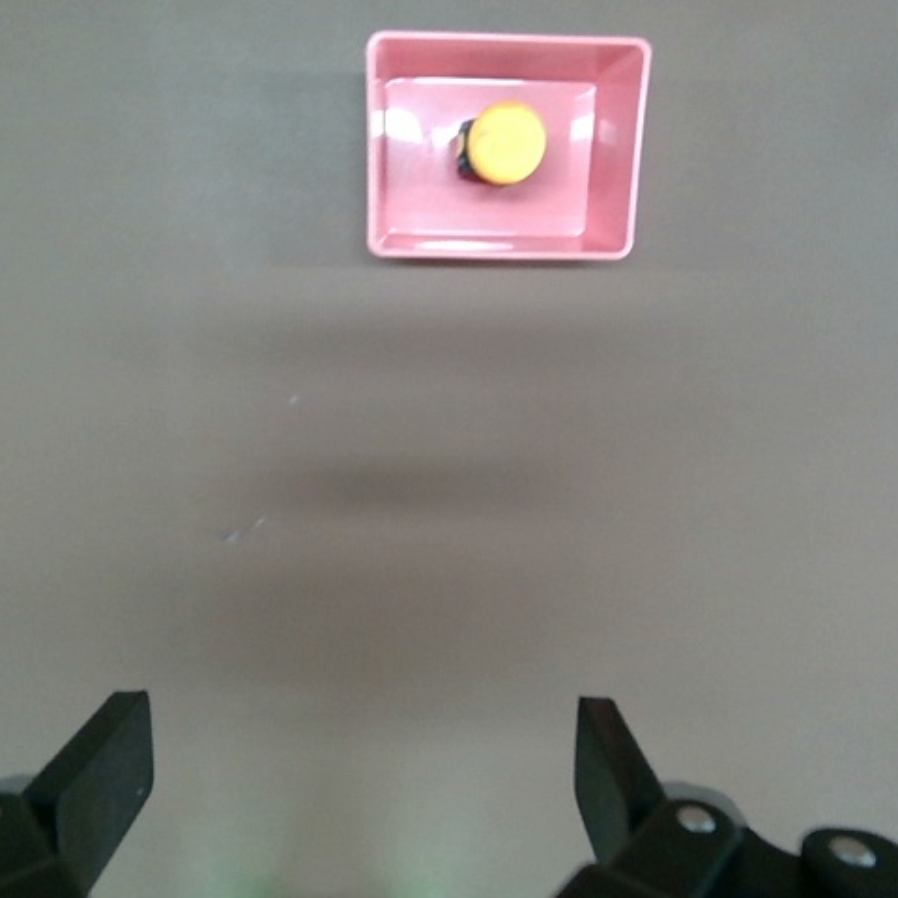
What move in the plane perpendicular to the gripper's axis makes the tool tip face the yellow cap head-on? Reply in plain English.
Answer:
The horizontal and vertical correction to target the yellow cap is 58 millimetres to the right and 193 millimetres up.
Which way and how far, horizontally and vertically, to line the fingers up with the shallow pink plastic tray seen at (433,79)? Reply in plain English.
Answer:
Getting the TCP in line with the shallow pink plastic tray takes 22 millimetres to the right and 247 millimetres up.
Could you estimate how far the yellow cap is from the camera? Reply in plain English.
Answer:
Looking through the camera, the yellow cap is about 366 millimetres away.
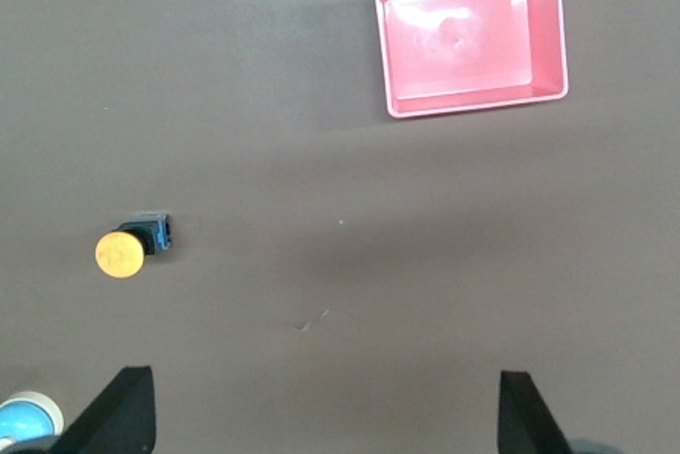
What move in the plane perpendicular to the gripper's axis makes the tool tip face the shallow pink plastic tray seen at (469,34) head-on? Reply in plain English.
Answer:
The horizontal and vertical correction to target the shallow pink plastic tray is 102 millimetres to the right and 140 millimetres up.
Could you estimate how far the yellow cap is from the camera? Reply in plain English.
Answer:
Looking through the camera, the yellow cap is about 470 millimetres away.
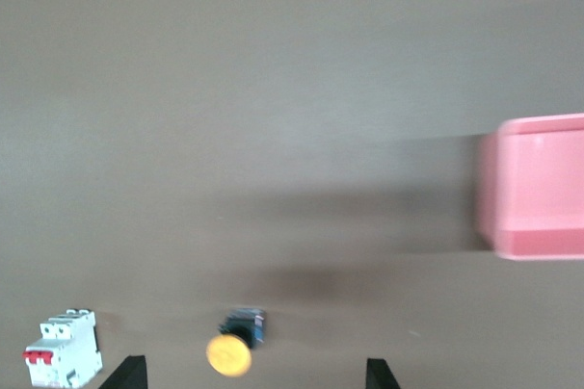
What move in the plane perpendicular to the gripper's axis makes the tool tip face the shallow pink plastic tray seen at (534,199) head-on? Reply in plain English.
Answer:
The horizontal and vertical correction to target the shallow pink plastic tray is 247 millimetres to the right and 69 millimetres up.
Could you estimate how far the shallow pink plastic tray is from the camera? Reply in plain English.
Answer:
Looking through the camera, the shallow pink plastic tray is about 347 millimetres away.
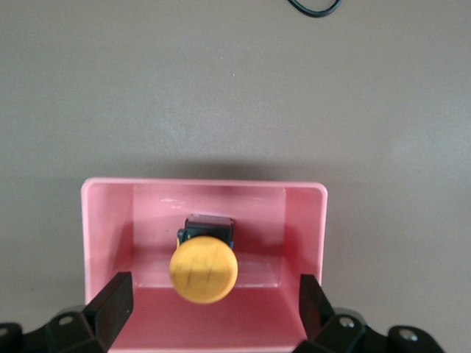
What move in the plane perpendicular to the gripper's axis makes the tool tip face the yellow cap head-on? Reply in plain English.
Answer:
The horizontal and vertical correction to target the yellow cap is 8 millimetres to the left and 12 millimetres up.
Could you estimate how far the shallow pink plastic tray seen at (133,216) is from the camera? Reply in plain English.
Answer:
Looking through the camera, the shallow pink plastic tray is about 232 millimetres away.
